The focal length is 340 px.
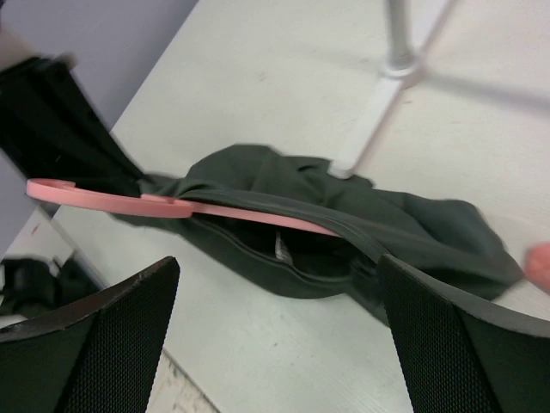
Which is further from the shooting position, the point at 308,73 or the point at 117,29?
the point at 117,29

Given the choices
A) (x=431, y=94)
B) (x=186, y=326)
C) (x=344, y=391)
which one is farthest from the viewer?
(x=186, y=326)

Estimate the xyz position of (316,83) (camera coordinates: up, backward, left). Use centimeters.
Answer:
(20.7, -54.7, -5.6)

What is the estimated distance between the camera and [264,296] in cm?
47.2

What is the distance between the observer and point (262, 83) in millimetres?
599

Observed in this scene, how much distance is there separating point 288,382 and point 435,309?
0.377 metres

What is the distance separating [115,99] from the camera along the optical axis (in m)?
0.782

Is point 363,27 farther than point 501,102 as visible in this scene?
Yes

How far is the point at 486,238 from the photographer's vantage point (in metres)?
0.344

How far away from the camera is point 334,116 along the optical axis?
1.685ft

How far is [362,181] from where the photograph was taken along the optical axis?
1.504 ft

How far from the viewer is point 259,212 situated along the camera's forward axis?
0.236 meters

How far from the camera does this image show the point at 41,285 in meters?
0.516

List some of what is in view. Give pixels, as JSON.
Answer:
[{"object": "hanger", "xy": [215, 209]}]

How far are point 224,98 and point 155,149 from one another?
0.568ft

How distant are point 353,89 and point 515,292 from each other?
344 mm

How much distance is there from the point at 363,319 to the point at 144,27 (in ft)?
2.553

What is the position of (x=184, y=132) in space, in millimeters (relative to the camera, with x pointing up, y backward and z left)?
(151, -645, 186)
